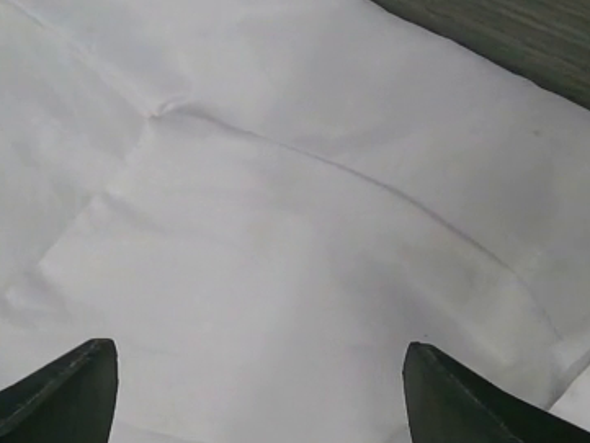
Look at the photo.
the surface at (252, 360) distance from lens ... 300 mm
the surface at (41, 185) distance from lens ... 354 mm
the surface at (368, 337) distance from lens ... 268 mm
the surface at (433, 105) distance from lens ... 260 mm
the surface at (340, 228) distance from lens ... 276 mm
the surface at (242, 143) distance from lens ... 297 mm
